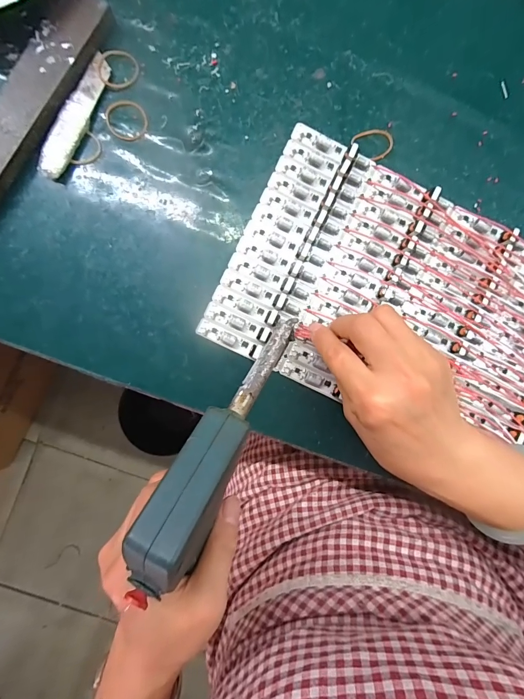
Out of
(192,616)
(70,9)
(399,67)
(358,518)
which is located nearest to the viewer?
(192,616)

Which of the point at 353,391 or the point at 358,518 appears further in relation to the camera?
the point at 358,518

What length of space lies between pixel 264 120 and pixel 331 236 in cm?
11.0

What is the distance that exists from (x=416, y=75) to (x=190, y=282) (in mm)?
260

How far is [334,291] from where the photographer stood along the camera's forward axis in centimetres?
29.0

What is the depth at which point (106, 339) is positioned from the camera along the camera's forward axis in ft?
0.91

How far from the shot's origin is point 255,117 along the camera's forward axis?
28.6cm

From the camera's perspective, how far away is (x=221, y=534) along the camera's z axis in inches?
8.49

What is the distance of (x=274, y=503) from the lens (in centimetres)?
38.9

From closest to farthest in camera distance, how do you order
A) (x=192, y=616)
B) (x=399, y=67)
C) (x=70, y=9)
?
(x=192, y=616) < (x=70, y=9) < (x=399, y=67)

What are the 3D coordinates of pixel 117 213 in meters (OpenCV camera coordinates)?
(-0.116, -0.109, 0.279)

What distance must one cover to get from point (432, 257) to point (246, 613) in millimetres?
371

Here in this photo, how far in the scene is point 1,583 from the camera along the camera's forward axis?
98.1cm

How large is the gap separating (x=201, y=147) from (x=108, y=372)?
0.20 metres

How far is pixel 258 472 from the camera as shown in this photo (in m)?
0.41

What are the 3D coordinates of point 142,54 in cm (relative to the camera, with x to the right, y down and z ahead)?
(-9.7, -23.7, 28.0)

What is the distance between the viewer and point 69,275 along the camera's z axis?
0.28m

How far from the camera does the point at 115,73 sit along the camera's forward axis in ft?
0.91

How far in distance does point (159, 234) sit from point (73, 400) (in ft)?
2.81

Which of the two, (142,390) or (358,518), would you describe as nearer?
(142,390)

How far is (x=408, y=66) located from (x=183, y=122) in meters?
0.20

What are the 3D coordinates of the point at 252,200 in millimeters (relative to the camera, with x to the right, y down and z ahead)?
(-8, -122, 285)

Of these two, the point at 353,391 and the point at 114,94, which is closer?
the point at 353,391
